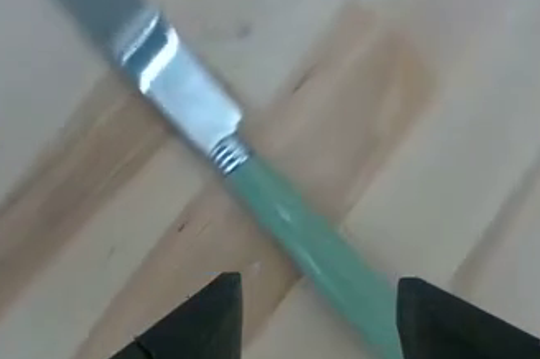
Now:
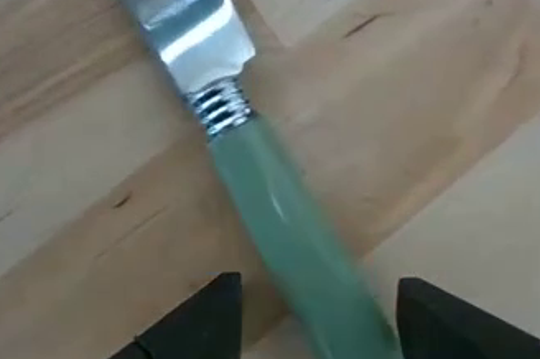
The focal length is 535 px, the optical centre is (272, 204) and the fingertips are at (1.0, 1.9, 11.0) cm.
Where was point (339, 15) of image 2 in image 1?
[286, 80]
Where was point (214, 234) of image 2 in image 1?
[243, 233]
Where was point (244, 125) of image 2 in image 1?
[247, 162]
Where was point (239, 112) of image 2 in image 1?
[242, 155]
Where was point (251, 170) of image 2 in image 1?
[258, 187]
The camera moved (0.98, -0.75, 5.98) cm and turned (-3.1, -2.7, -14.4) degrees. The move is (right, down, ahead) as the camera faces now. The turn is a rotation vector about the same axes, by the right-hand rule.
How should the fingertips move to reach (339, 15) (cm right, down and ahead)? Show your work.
Match in image 1: (286, 80)
Lens distortion: small
Corrected for the turn = (286, 80) rotated by (3.1, 2.7, 14.4) degrees = (346, 60)
Shift in y = 60 - 15 = 45 px
Pixels from centre = 60 - 204 = -144 px
Depth = (focal length · move down - pixels from centre · move ahead) / shift = (535 · (-0.75) - (-144) · 5.98) / 45 = (-401.25 - (-861.12)) / 45 = 459.87 / 45 = 10.2 cm
Right of the camera = (x - centre x) · depth / focal length = (339 - 272) · 10.2 / 535 = 1.3 cm
Down from the camera = (y - centre y) · depth / focal length = (15 - 204) · 10.2 / 535 = -3.6 cm
From the fingertips = (right, down, depth) - fingertips = (1.3, -3.6, 10.2) - (1.0, 1.9, 11.0) = (0.3, -5.5, -0.8) cm
If I closed now, would that point be between the fingertips? no
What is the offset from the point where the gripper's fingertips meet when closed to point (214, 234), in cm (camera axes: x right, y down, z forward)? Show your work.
Match in image 1: (243, 233)
Lens distortion: small
Corrected for the turn = (243, 233) rotated by (3.1, 2.7, 14.4) degrees = (265, 199)
Shift in x = 265 - 214 = 51 px
Pixels from centre = 265 - 272 = -7 px
Depth = (focal length · move right - pixels from centre · move ahead) / shift = (535 · 0.98 - (-7) · 5.98) / 51 = (524.3 - (-41.86)) / 51 = 566.16 / 51 = 11.1 cm
Right of the camera = (x - centre x) · depth / focal length = (214 - 272) · 11.1 / 535 = -1.2 cm
Down from the camera = (y - centre y) · depth / focal length = (234 - 204) · 11.1 / 535 = 0.6 cm
From the fingertips = (right, down, depth) - fingertips = (-1.2, 0.6, 11.1) - (1.0, 1.9, 11.0) = (-2.2, -1.3, 0.1) cm
If I closed now, would that point be between the fingertips? maybe
